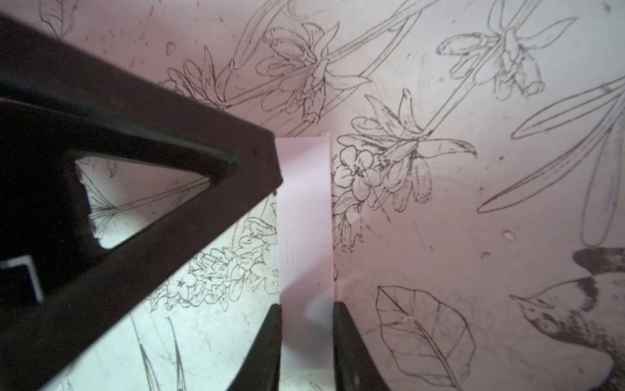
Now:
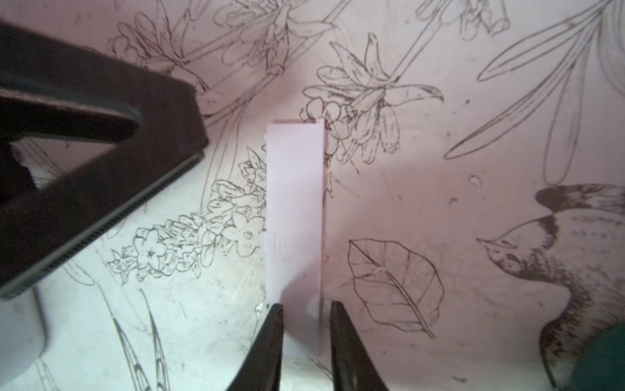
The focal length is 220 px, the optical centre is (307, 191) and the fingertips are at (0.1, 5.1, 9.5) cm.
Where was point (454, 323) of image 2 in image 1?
[485, 381]
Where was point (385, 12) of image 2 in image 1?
[419, 70]
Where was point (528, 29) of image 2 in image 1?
[563, 92]
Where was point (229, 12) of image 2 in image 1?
[270, 64]
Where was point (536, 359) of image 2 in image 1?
out of view
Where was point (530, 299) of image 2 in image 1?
[569, 364]
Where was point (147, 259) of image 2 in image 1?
[177, 289]
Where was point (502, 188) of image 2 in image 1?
[537, 245]
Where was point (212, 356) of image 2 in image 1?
out of view
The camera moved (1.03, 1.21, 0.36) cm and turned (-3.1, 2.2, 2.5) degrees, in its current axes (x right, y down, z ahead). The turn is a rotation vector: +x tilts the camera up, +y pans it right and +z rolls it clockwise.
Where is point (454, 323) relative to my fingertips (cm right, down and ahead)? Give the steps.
In image 1: (485, 381)
Lens distortion: small, but non-square pixels can throw off triangulation
Depth by eye ≈ 9.1 cm
Right of the camera ≈ 6.1 cm
Down from the camera ≈ 5.1 cm
Offset = (right, down, depth) - fingertips = (6.1, 5.1, 9.1) - (0.1, 5.1, 9.5) = (6.0, 0.0, -0.4) cm
Would closing now pinch that exact spot? no
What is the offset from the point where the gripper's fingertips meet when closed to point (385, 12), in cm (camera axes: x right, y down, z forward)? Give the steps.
In image 1: (419, 70)
Lens distortion: small, but non-square pixels can throw off triangulation
Depth by eye ≈ 8.6 cm
Right of the camera ≈ 3.1 cm
Down from the camera ≈ -6.6 cm
Offset = (right, down, depth) - fingertips = (3.1, -6.6, 8.6) - (0.1, 5.1, 9.5) = (3.0, -11.7, -0.9) cm
Would closing now pinch that exact spot? no
